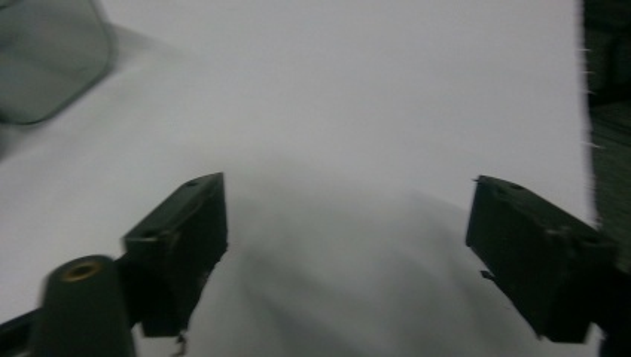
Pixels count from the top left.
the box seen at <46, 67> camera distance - 13 cm
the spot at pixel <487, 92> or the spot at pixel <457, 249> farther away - The spot at pixel <487, 92>
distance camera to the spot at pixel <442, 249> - 12 cm
